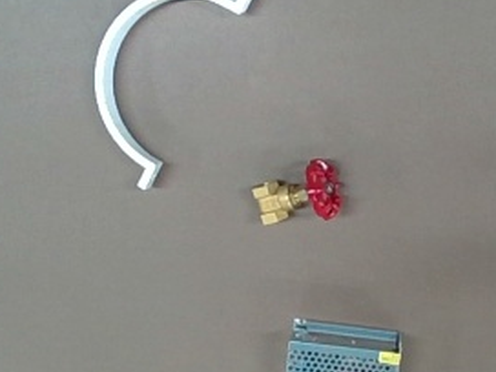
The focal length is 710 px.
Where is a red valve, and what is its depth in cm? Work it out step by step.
Pixel: (321, 183)
Edge pixels: (315, 158), (332, 218)
Apparent span = sqrt((332 - 315)**2 + (218 - 158)**2) = 62 px
Real span ~ 5.2 cm
Distance from the camera = focal length * real span / apparent span = 710 * 5.2 / 62 = 59.5 cm
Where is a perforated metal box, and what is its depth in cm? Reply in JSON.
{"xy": [343, 365], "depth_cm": 62.2}
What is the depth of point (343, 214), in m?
0.63
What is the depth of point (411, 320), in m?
0.65
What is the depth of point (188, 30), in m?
0.61
